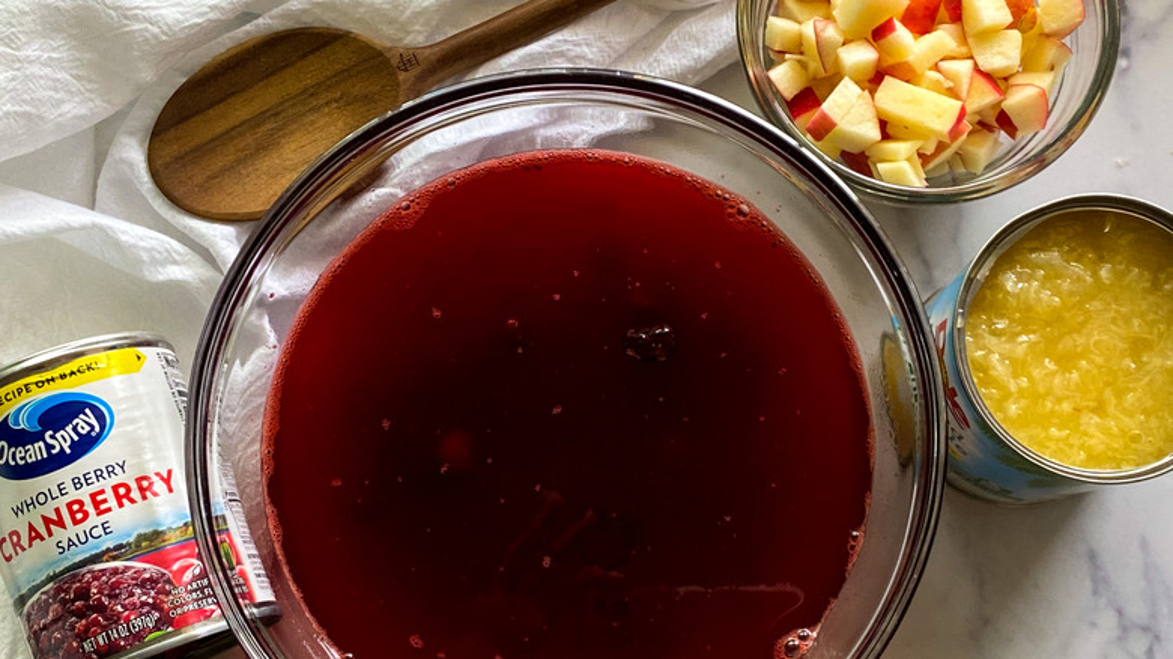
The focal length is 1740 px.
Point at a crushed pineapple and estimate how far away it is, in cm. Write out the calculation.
Pixel: (1080, 340)
Edges: (1074, 214), (1086, 467)
Size in the image = sqrt((1086 - 1074)^2 + (467 - 214)^2) = 253 px
Physical size ≈ 8.1 cm
Depth = focal length * physical size / size in the image = 1740 * 8.1 / 253 = 55.7 cm
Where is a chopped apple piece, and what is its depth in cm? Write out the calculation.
Pixel: (916, 107)
Edges: (875, 94), (955, 121)
Size in the image = sqrt((955 - 875)^2 + (121 - 94)^2) = 84 px
Physical size ≈ 2.7 cm
Depth = focal length * physical size / size in the image = 1740 * 2.7 / 84 = 55.9 cm
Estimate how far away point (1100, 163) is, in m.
0.605
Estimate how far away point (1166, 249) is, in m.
0.558
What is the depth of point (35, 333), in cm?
59.5
